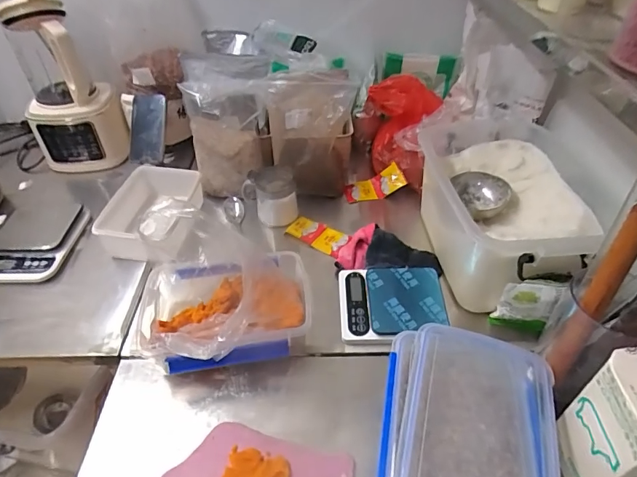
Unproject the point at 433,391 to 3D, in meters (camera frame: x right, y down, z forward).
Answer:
(0.154, 0.205, 0.556)

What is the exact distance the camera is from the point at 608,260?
0.492 m

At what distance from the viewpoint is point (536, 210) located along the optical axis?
2.299 feet

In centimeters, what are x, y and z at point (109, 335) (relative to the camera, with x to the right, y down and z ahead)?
(-34.7, 16.2, 69.2)

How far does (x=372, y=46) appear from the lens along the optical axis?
1054mm

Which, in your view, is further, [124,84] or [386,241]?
[124,84]

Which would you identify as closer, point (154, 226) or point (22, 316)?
point (22, 316)

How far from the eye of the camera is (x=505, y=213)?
756 millimetres

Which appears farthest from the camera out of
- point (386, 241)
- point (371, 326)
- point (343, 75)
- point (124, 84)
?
point (124, 84)

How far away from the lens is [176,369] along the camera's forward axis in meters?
0.598

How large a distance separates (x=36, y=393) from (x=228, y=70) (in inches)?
42.95

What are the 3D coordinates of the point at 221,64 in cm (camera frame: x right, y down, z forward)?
(-21.3, -38.5, 91.6)

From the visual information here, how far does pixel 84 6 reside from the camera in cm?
88.3

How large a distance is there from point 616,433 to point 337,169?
641 millimetres

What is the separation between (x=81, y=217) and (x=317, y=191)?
509 millimetres

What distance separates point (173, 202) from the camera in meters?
0.610

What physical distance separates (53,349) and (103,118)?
0.564 m

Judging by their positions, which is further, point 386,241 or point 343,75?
point 343,75

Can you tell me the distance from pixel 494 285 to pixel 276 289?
35.0 cm

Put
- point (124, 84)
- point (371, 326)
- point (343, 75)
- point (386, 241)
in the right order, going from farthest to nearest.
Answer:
point (124, 84), point (343, 75), point (386, 241), point (371, 326)

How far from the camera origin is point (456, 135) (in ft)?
2.680

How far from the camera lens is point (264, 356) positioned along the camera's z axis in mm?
618

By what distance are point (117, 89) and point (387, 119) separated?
2.164ft
